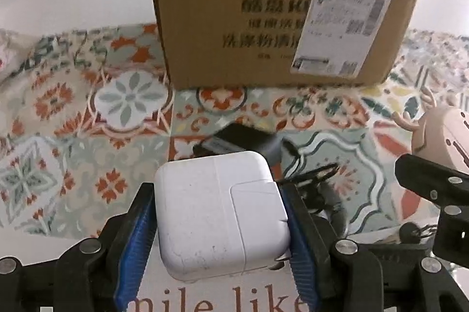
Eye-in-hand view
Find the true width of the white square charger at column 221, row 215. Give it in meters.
My estimate is 0.044 m.
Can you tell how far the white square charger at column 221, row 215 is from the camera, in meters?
Somewhere near 0.097 m.
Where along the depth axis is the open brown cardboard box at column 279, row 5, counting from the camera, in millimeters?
I'd estimate 224 mm.
